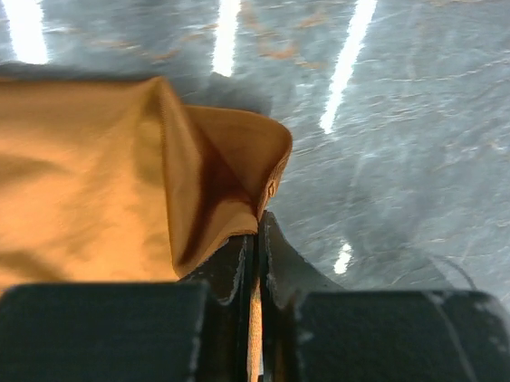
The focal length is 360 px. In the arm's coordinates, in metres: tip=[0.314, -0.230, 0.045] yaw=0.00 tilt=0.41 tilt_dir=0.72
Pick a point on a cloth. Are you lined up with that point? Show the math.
Cloth: at (100, 180)
Where the gripper would land: (248, 202)
Offset right in the image ~ -0.061 m
Offset up in the image ~ 0.011 m
Image right, in the arm's axes = (cos(yaw), sin(yaw)) = (cos(0.00), sin(0.00)) = (1.000, 0.000)
Image up, in the arm's axes = (-sin(yaw), cos(yaw)) = (0.000, 1.000)
Move = offset right * image right + offset up * image up = -0.061 * (1.000, 0.000) + 0.011 * (0.000, 1.000) = (-0.061, 0.011) m
Goal = tip + move = (0.314, -0.230) + (-0.061, 0.011) = (0.253, -0.219) m
Length of the move = sqrt((-0.061)**2 + 0.011**2) = 0.062 m
Lined up (within 0.02 m)? 0.062 >= 0.02, so no
